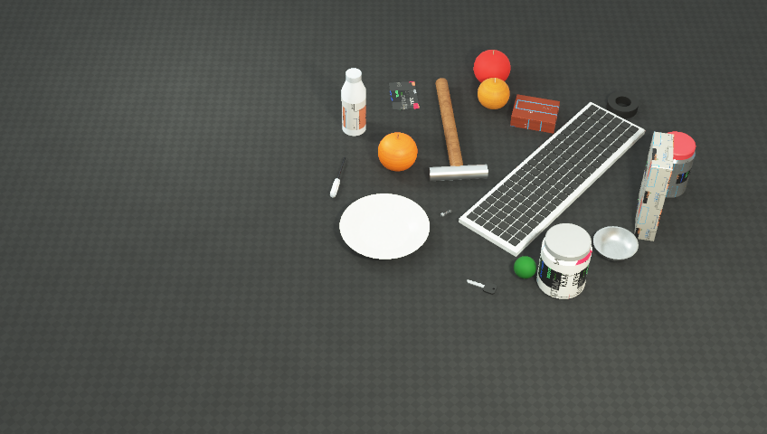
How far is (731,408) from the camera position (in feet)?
6.20

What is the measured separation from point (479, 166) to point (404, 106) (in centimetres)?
24.7

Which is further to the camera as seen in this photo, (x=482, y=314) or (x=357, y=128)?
(x=357, y=128)

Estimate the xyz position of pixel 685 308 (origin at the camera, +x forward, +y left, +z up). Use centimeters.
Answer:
(203.1, -52.1, -15.9)

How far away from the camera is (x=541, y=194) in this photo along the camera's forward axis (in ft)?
7.20

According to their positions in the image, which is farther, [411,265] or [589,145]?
[589,145]

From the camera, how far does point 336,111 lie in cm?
237.7

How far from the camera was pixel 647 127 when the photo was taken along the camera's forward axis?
2.35 m

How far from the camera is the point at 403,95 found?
2.41 metres

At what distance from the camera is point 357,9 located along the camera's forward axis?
2.62m

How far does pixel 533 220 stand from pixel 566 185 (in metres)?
0.12

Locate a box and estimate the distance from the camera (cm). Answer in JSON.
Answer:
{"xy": [535, 113], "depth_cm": 233.8}

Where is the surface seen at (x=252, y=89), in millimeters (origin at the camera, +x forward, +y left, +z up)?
(2423, 269, 264)

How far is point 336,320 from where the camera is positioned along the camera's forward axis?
2005 mm

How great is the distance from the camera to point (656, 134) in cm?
206.9

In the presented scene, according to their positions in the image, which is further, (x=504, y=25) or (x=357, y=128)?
(x=504, y=25)

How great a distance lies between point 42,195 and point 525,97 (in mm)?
962

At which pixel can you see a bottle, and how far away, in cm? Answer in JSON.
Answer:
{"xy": [354, 103], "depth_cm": 226.6}

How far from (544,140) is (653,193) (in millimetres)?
329
